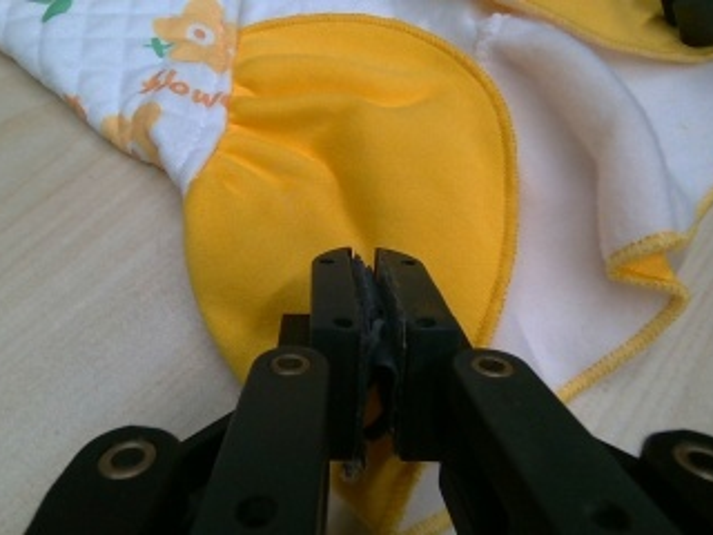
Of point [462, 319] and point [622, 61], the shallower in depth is point [462, 319].
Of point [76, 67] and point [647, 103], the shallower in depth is point [76, 67].
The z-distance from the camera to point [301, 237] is 4.0 inches.
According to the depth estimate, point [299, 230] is 4.1 inches from the camera.
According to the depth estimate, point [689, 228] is 5.4 inches from the camera.
